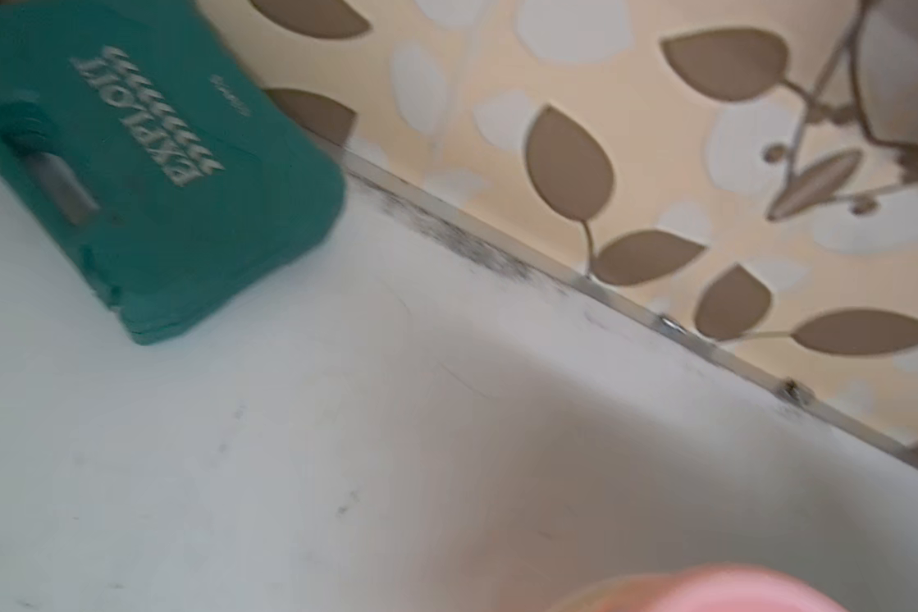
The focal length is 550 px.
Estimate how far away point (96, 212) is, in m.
0.347
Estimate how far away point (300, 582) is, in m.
0.355
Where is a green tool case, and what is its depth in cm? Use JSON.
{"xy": [176, 186], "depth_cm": 37.2}
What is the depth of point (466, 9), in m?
0.401
